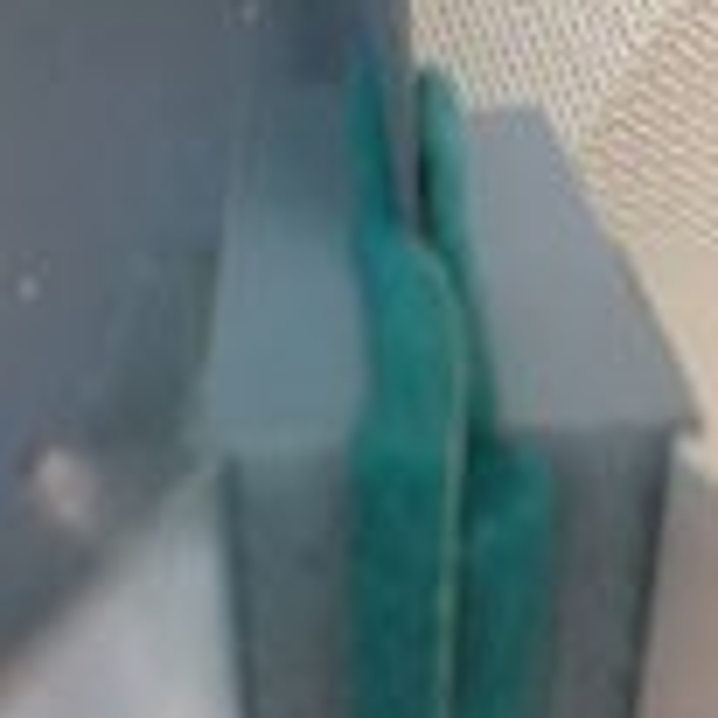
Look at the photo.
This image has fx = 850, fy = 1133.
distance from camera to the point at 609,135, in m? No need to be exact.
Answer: 0.17 meters.
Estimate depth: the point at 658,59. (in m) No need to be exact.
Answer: 0.17 meters.
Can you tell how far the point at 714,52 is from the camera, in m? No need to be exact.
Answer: Around 0.17 meters.
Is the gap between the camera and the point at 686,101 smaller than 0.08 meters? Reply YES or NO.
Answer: NO.
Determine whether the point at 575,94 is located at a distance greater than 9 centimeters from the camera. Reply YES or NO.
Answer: YES.
